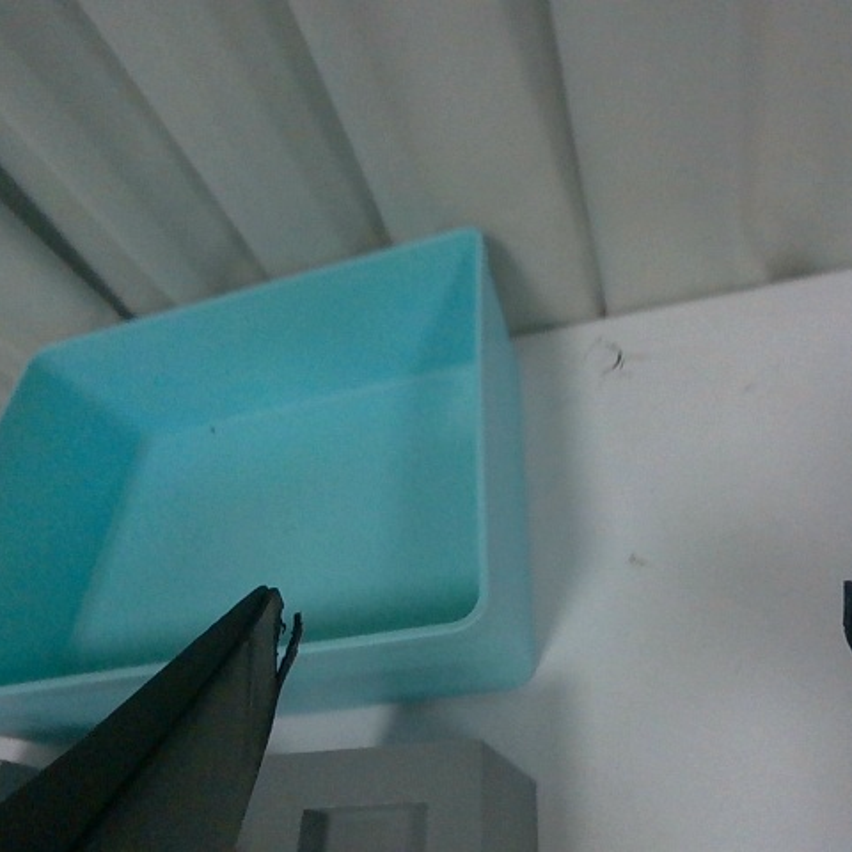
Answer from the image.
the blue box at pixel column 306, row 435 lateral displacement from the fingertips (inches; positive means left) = 5.1
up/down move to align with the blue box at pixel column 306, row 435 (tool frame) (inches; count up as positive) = -6.9
